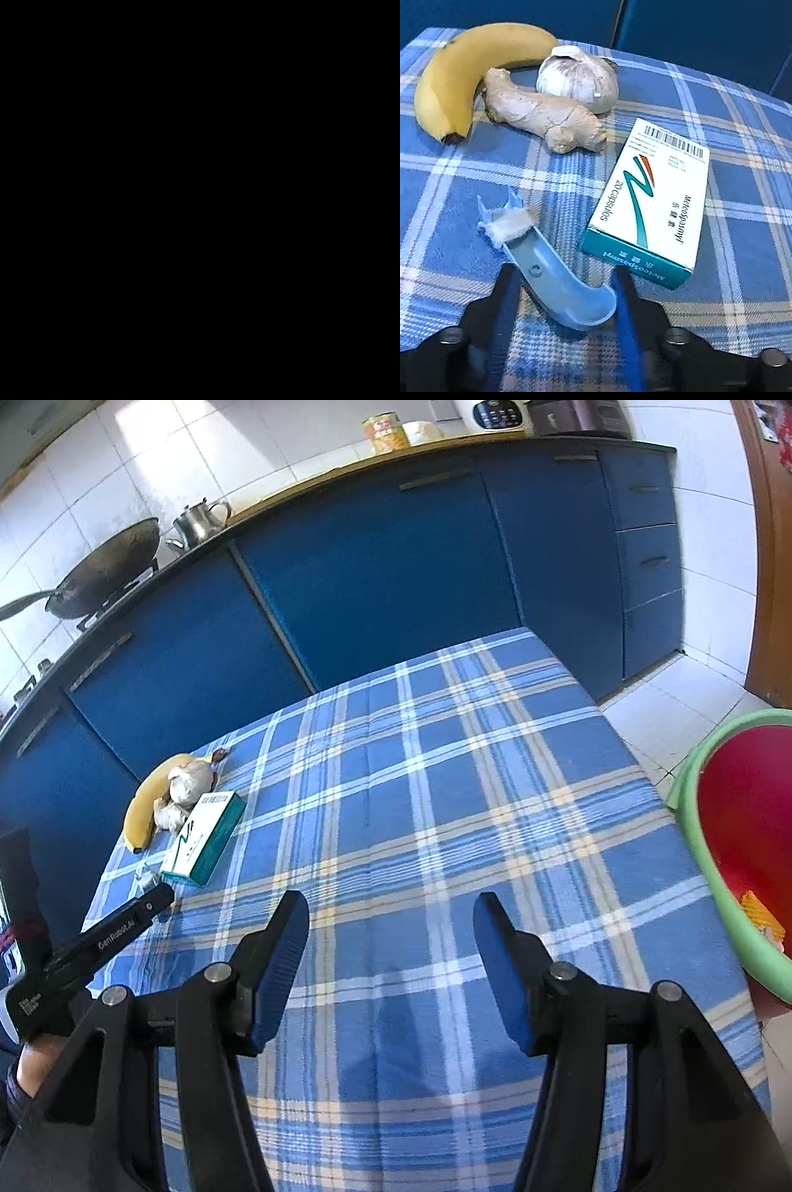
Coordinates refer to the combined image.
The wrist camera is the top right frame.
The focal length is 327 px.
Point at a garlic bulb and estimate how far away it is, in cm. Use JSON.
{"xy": [578, 78], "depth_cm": 19.3}
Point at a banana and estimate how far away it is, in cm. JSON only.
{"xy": [464, 70], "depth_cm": 18.6}
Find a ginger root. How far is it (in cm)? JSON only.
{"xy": [543, 115], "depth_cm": 18.0}
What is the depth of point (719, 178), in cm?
19.6
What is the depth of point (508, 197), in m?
0.16
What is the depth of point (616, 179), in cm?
15.3
